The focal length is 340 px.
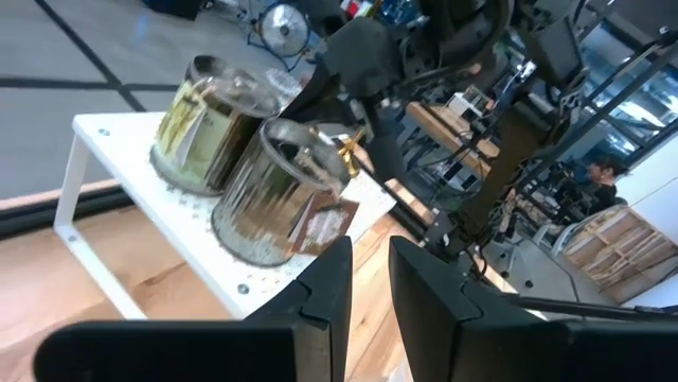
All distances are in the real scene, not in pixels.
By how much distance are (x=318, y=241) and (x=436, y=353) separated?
190 millimetres

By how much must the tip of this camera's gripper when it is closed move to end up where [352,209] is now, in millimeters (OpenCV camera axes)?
(-2, -8, 142)

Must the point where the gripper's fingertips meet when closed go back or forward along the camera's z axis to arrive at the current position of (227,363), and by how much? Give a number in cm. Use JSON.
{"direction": "back", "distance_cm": 7.3}

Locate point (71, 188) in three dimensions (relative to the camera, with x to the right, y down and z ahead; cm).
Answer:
(-25.7, -0.6, 32.3)

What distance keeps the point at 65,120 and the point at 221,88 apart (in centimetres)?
201.5

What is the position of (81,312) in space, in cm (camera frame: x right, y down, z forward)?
(-23.7, 10.7, 30.8)

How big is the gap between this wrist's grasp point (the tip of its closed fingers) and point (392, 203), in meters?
0.415

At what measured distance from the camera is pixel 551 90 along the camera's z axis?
45.9 cm

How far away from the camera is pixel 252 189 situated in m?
0.241

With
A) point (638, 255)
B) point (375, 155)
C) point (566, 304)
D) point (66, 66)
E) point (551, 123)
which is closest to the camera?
point (375, 155)

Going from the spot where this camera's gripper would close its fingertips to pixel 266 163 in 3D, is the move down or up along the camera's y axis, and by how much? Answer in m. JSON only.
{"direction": "up", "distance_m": 0.040}

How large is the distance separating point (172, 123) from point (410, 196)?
823 millimetres

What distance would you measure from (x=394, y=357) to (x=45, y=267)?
17.10 inches

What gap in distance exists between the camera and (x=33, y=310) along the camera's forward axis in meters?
0.288

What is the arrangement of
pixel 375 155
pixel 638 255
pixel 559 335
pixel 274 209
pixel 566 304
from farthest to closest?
pixel 638 255
pixel 566 304
pixel 375 155
pixel 274 209
pixel 559 335

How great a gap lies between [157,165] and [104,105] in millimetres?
2224

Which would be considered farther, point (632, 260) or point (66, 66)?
point (632, 260)

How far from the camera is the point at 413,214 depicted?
906 millimetres

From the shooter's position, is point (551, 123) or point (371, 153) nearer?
point (371, 153)

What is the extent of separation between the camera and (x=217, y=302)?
39.7 cm

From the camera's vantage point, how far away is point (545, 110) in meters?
0.479

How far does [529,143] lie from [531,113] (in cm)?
5.0

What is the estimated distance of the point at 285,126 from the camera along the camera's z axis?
261 millimetres

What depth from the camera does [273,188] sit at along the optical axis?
0.763 feet

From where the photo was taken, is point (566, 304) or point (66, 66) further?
point (66, 66)

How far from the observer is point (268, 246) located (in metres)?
0.259

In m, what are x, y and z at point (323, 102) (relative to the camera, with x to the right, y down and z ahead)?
(-0.017, -0.087, 0.325)
